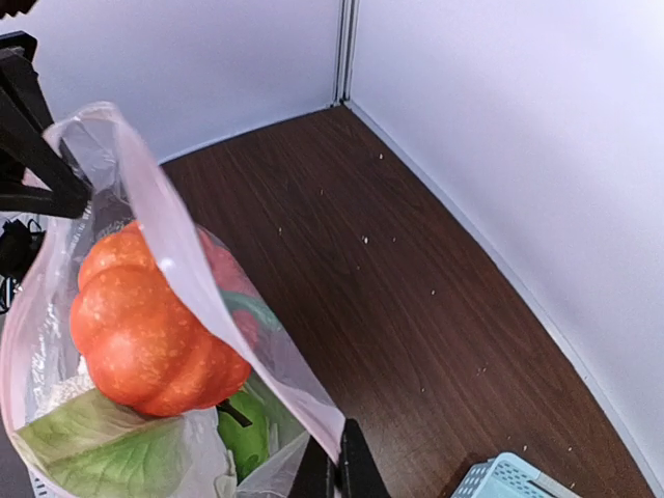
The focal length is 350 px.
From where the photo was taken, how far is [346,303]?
512 mm

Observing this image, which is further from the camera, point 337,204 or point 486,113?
point 337,204

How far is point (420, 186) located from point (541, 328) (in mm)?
344

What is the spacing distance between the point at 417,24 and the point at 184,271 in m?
0.630

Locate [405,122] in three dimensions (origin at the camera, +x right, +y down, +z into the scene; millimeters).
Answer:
(140, -255, 686)

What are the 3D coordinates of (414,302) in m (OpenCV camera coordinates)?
(0.117, 0.084, 0.520)

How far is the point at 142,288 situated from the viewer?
0.102 metres

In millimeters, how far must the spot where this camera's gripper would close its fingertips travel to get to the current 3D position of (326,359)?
383

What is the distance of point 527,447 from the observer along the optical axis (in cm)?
39.5

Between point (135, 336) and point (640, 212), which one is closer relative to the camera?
point (135, 336)

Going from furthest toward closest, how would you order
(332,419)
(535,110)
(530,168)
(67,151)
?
(530,168) → (535,110) → (67,151) → (332,419)

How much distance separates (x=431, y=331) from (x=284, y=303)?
218mm

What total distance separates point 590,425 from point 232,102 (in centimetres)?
90.9

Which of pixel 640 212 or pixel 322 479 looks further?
pixel 640 212

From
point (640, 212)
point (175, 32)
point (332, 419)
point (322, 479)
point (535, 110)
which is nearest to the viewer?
point (322, 479)

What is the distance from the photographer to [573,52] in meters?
0.324

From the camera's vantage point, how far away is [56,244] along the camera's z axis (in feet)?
0.430

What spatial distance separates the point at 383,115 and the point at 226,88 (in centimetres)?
34.5

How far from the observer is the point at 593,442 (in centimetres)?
39.3

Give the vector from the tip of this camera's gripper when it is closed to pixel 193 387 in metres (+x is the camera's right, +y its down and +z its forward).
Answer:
(-0.049, -0.008, 0.012)

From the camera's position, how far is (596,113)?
0.335m

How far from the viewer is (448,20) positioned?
0.470 metres

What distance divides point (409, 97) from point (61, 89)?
663mm

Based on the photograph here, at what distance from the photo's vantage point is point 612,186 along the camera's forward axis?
1.152ft

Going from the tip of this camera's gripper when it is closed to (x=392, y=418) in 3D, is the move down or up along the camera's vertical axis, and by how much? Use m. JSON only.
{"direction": "down", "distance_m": 0.170}

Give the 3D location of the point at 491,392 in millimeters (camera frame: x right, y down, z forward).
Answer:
(221, 209, 444)

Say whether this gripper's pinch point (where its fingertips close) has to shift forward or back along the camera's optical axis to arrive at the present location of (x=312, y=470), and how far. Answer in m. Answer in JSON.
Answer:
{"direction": "back", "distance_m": 0.026}
